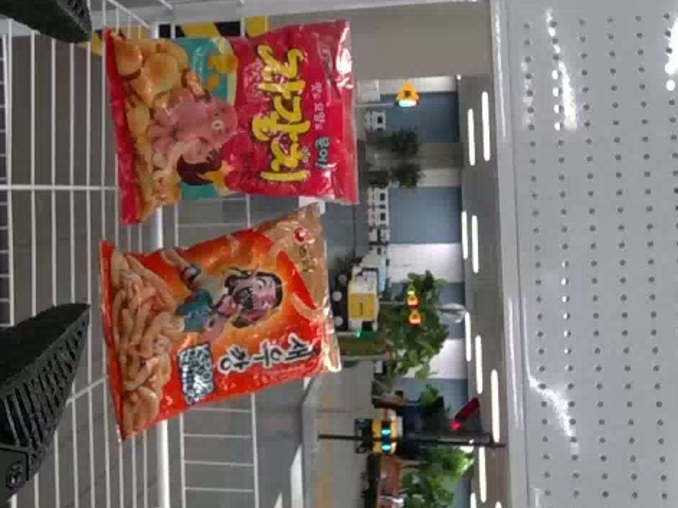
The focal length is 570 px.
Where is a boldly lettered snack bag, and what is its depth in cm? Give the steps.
Position in the image: (226, 317)
Opposite edges: (106, 342), (327, 301)
Size in the image = sqrt((327 - 106)**2 + (342 - 301)**2) = 225 px
Real size ~ 20.0 cm
Distance from the camera = focal length * real size / size in the image = 570 * 20.0 / 225 = 50.7 cm
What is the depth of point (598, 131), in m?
0.518
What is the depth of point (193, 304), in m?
0.490
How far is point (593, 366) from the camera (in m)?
0.513
